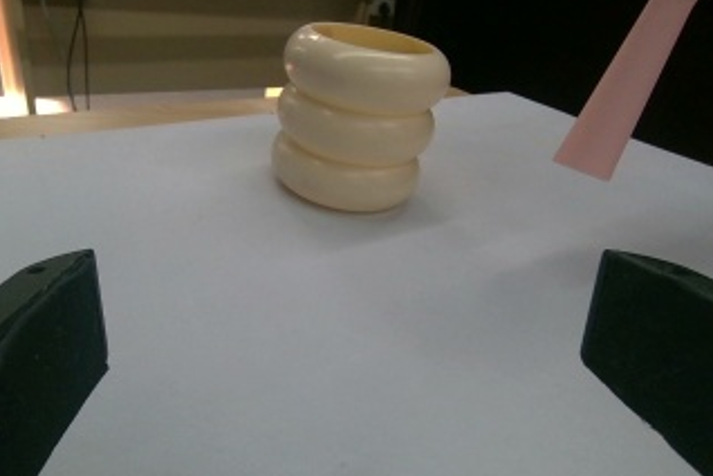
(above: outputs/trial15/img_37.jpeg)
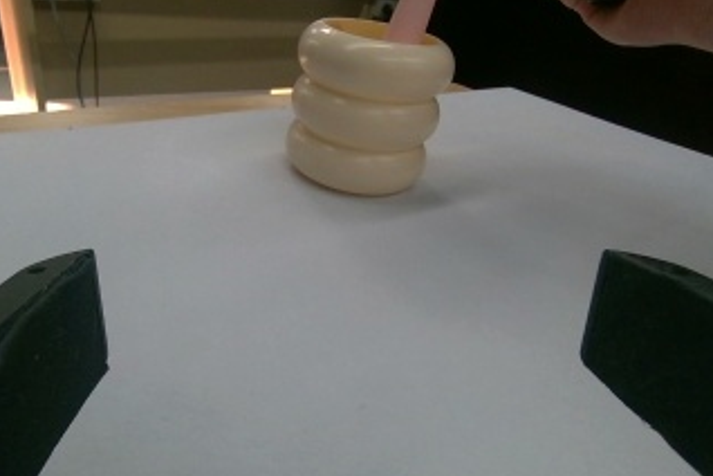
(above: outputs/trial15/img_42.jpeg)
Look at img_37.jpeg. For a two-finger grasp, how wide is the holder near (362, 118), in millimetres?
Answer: 95 mm
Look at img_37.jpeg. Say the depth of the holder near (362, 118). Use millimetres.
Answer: 279 mm
